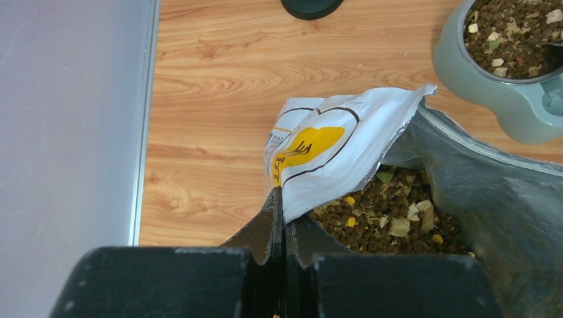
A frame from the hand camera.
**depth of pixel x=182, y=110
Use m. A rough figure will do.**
Estimated at 0.49 m.

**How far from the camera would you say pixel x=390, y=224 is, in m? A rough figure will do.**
0.26 m or so.

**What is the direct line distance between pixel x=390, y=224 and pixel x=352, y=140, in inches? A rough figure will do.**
My estimate is 7 in.

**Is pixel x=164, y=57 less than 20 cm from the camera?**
Nope

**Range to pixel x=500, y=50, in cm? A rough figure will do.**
Roughly 35 cm.

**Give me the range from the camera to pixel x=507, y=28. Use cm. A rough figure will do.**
34 cm from the camera.

